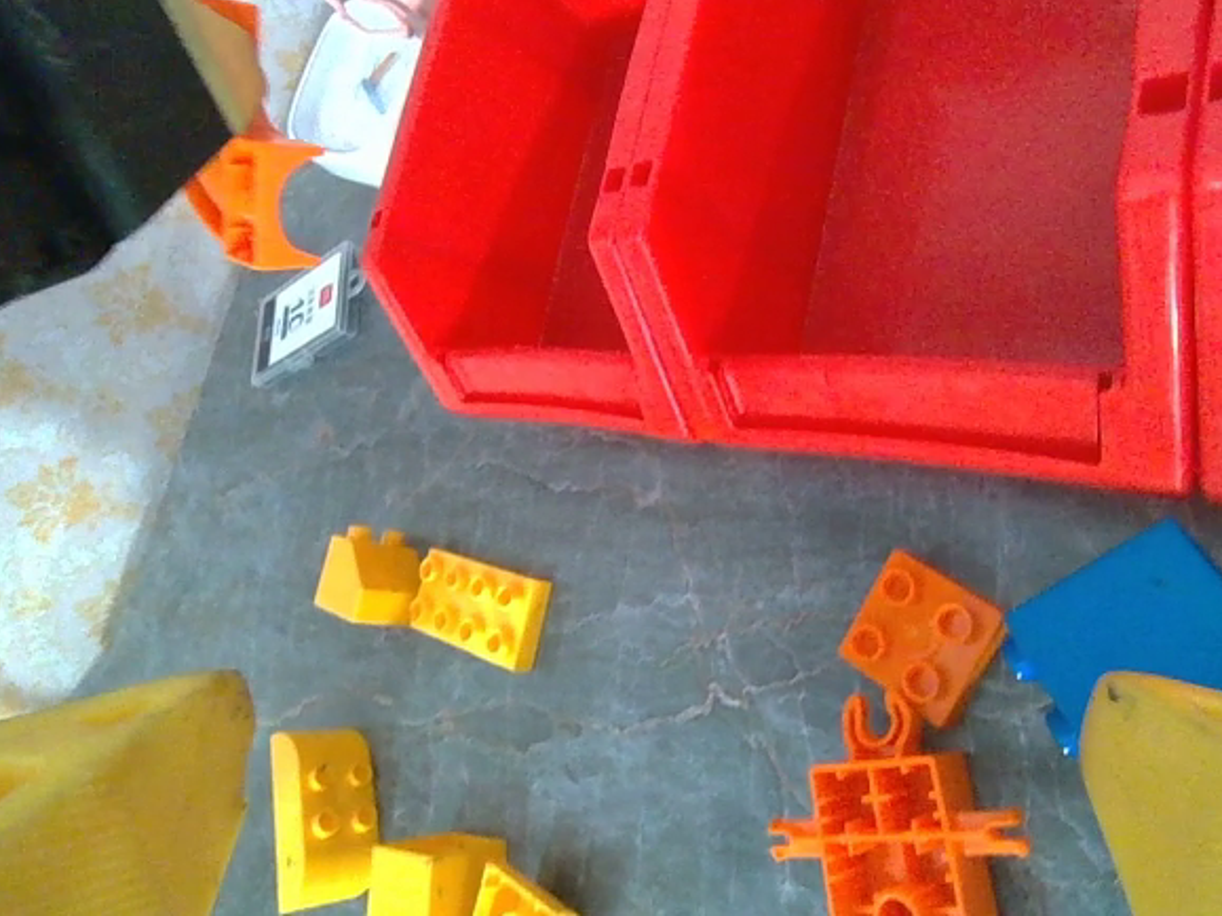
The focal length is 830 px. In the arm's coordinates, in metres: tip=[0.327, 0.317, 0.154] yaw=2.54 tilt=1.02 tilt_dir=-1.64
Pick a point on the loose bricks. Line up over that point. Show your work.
Loose bricks: at (480, 608)
Spot straight below the gripper: (1035, 714)
Gap right in the picture ≈ -0.186 m
Gap up in the picture ≈ 0.037 m
Picture right, in the arm's axes = (cos(yaw), sin(yaw)) = (cos(2.54), sin(2.54)) = (-0.824, 0.566)
Picture up, in the arm's axes = (-sin(yaw), cos(yaw)) = (-0.566, -0.824)
Move = gap right * picture right + gap up * picture up = -0.186 * (-0.824, 0.566) + 0.037 * (-0.566, -0.824) = (0.132, -0.136) m
Target = tip + move = (0.327, 0.317) + (0.132, -0.136) = (0.459, 0.181) m
Distance to move = sqrt(0.132^2 + (-0.136)^2) = 0.190 m
Lined up before the move (within 0.02 m)? 0.190 >= 0.02, so no
